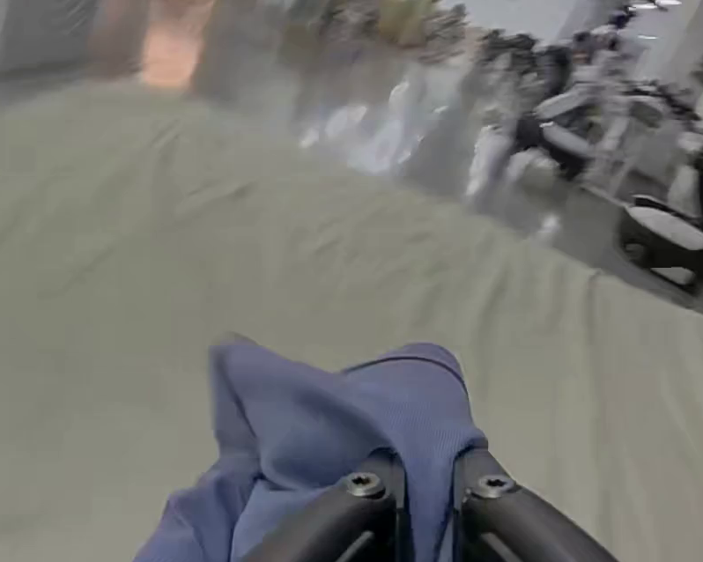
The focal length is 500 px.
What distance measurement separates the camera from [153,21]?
386.8cm

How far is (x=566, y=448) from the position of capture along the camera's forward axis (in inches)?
20.40

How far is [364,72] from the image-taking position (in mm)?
4835

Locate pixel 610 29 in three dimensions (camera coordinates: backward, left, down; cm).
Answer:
(-321.8, -198.8, -196.8)

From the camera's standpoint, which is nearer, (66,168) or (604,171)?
(66,168)

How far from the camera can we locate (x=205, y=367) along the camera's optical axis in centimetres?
46.4

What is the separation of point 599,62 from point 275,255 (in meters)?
3.693

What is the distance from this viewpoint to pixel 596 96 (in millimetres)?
3534

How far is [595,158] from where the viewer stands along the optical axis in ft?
12.379

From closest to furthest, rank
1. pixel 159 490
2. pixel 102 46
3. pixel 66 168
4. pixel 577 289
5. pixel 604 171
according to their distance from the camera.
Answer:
1. pixel 159 490
2. pixel 66 168
3. pixel 577 289
4. pixel 102 46
5. pixel 604 171

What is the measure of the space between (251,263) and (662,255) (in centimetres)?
266.8

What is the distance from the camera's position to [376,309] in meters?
0.636

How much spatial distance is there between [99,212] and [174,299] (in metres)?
0.189

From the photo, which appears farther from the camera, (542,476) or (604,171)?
(604,171)

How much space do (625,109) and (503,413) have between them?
154.15 inches

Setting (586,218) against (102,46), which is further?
(586,218)

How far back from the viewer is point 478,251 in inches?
34.89

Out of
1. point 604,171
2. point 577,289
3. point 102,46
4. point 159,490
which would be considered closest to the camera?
point 159,490

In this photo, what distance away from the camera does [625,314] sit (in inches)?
34.19

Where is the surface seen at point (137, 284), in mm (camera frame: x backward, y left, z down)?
(-523, 234, 8)

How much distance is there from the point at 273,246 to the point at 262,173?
22.7 cm

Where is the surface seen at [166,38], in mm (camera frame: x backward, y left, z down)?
(-3504, 1521, -1849)

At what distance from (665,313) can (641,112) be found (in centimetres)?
325.9
